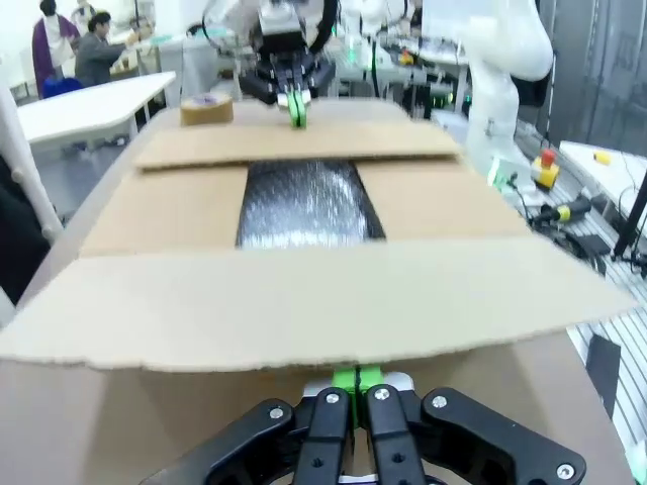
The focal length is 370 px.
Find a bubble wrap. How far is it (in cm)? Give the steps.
Pixel: (308, 203)
Endpoints: (243, 205), (370, 201)
Size in pixels = √((370 - 243)² + (205 - 201)²) = 127 px
True size ≈ 10.5 cm
Depth = focal length × true size / size in pixels = 370 × 10.5 / 127 = 30.6 cm
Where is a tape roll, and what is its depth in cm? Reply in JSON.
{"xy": [207, 108], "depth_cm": 67.6}
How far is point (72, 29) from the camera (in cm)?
287.7
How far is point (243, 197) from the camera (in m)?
0.291
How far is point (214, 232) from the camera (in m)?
0.252
